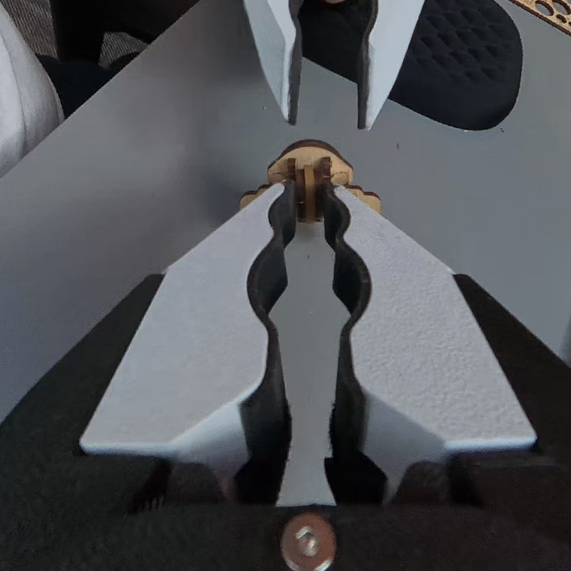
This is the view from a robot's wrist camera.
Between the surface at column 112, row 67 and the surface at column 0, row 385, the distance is 0.341 m.
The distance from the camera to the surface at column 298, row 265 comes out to 0.211 m.
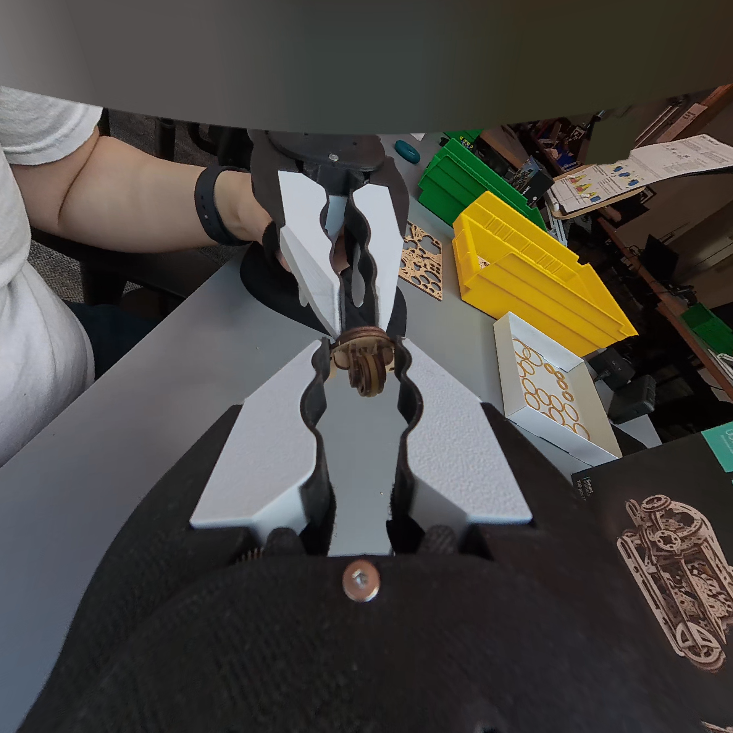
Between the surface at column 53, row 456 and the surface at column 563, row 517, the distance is 0.230 m.
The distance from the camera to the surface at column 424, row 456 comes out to 0.077 m.
